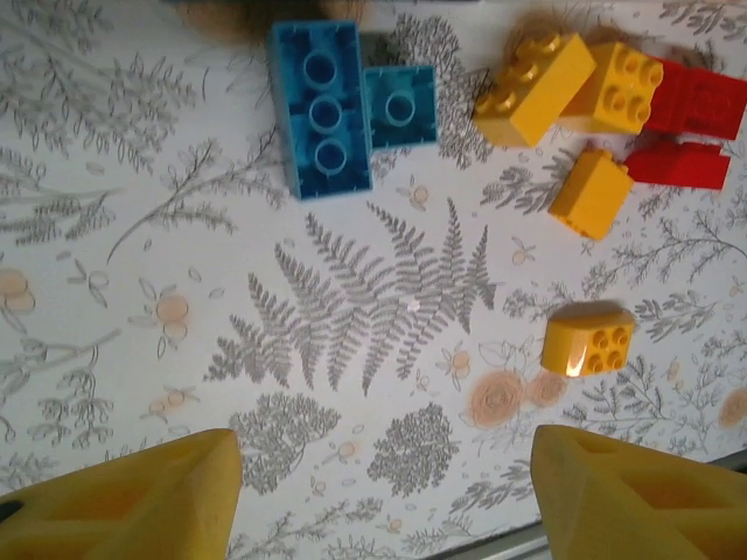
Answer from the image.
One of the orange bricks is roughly 3.5cm across.
